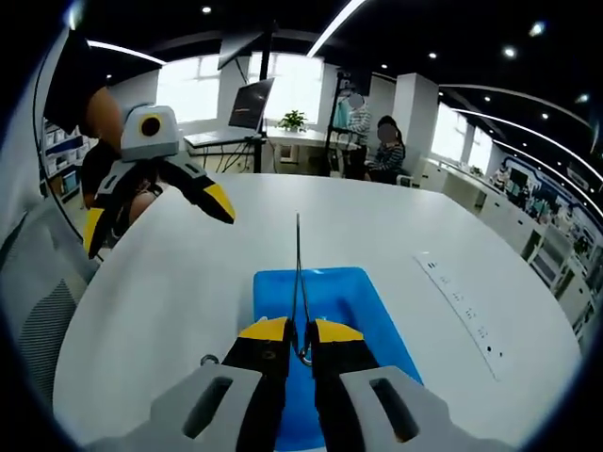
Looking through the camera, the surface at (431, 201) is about 66.8 cm away.
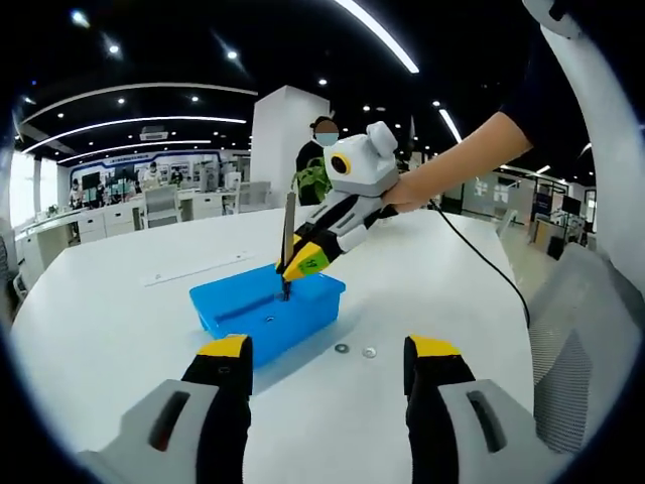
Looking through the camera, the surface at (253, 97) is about 337.3 cm away.
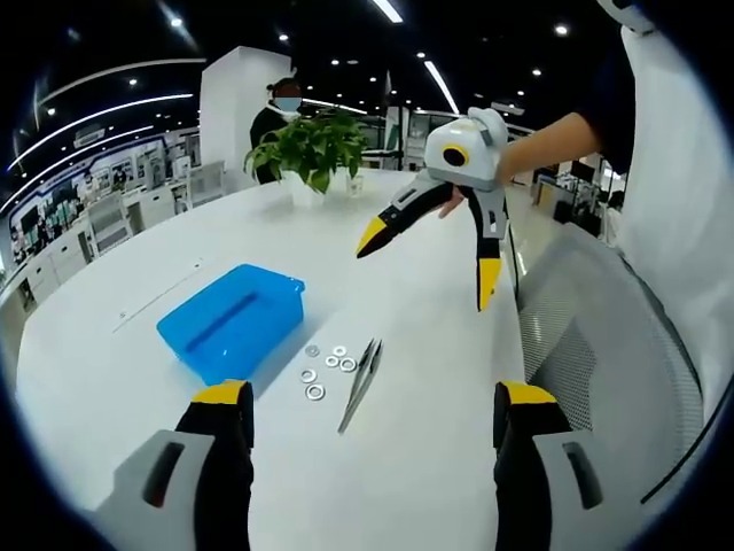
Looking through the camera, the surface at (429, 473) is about 14.4 cm away.
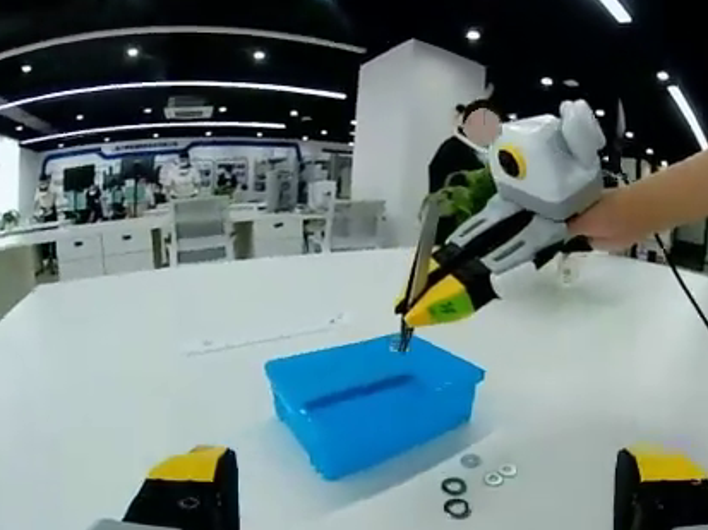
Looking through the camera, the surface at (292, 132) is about 581.5 cm away.
